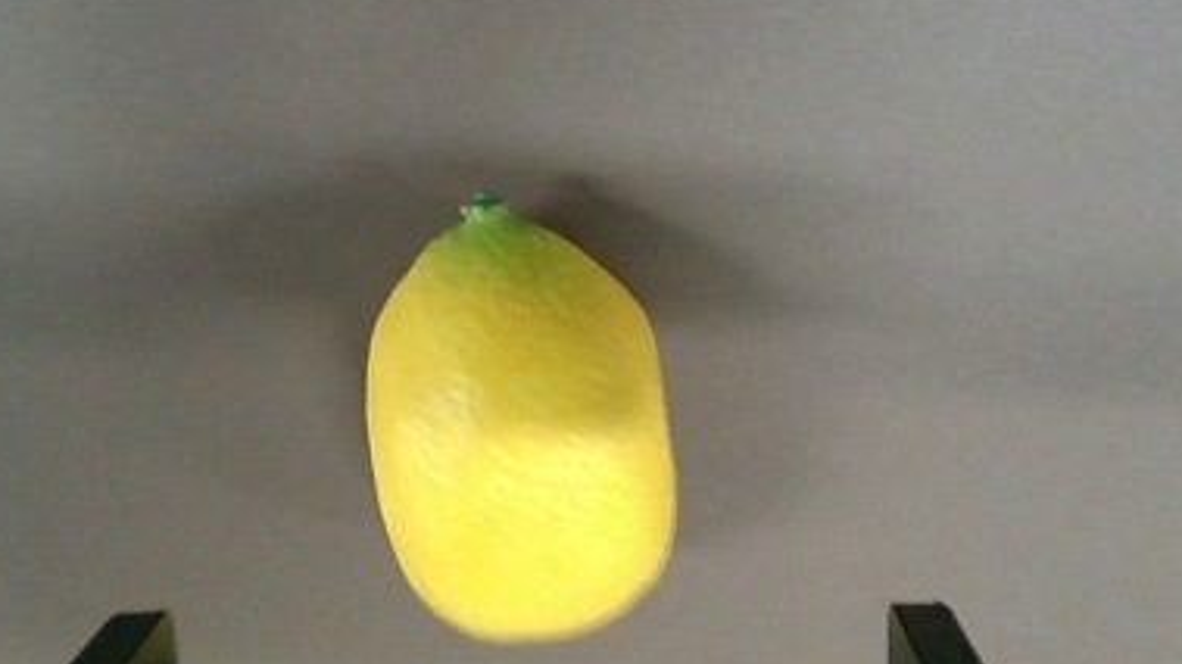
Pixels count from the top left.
How far should the jaws open to grab the lemon? (Unit: cm) Leave out the unit.
5.5
Looking at this picture, how long is the lemon? (Unit: cm) Leave out the unit.
8.8
depth from camera for the lemon
(Unit: cm) Leave out the unit.
21.5
